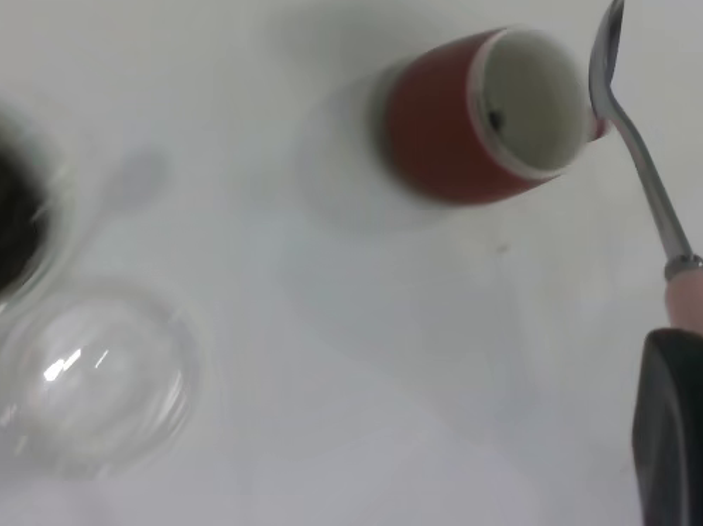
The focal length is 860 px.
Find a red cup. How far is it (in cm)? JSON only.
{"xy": [489, 117], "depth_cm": 42.3}
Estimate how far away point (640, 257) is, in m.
0.587
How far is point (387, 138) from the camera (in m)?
0.485
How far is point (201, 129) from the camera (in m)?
0.434
